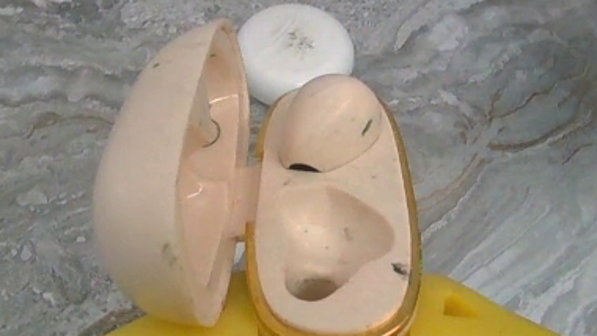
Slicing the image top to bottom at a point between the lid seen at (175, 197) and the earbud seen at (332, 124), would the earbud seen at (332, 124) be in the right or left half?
right
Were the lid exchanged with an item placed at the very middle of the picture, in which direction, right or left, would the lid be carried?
right
